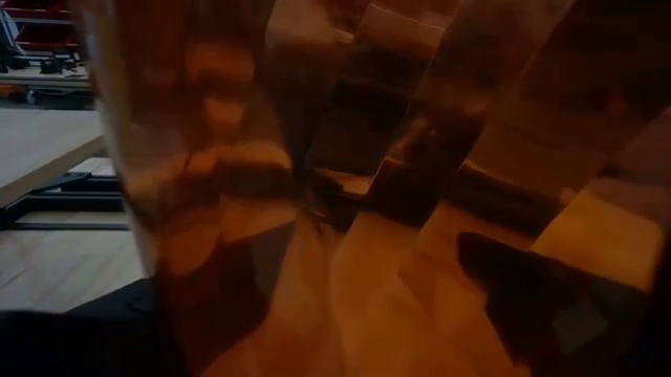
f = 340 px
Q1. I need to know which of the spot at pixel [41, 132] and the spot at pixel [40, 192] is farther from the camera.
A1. The spot at pixel [40, 192].

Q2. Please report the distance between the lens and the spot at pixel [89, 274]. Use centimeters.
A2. Around 35.3 centimeters.

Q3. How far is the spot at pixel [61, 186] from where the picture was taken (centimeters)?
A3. Around 48.5 centimeters.

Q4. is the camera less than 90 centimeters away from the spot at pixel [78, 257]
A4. Yes.

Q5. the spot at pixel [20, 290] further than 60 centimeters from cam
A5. No.

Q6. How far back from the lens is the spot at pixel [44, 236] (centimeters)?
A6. Around 41.3 centimeters.

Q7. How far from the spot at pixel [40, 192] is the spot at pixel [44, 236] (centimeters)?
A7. Around 10.1 centimeters.

